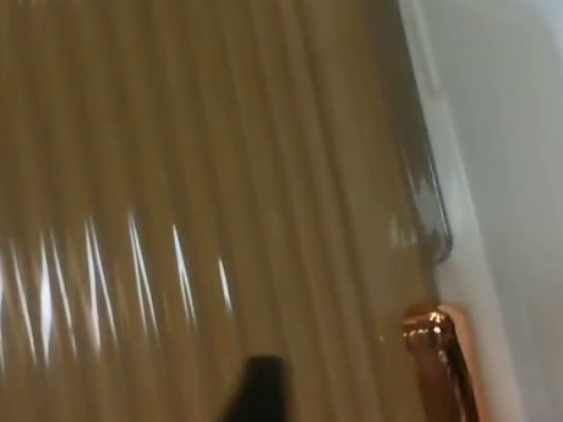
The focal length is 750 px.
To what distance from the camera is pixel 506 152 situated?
12.15 inches

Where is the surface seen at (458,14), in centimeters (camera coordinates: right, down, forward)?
(7.6, -8.5, 32.4)

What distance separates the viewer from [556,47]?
29.7 centimetres

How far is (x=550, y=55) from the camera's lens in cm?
29.8

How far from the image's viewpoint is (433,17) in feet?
1.091

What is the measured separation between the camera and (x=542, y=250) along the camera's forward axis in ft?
0.977

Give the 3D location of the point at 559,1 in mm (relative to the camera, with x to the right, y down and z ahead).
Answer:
(109, -82, 295)

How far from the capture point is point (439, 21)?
0.330 metres

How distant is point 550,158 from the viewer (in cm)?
29.5

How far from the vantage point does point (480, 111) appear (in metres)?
0.317

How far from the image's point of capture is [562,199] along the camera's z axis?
292mm
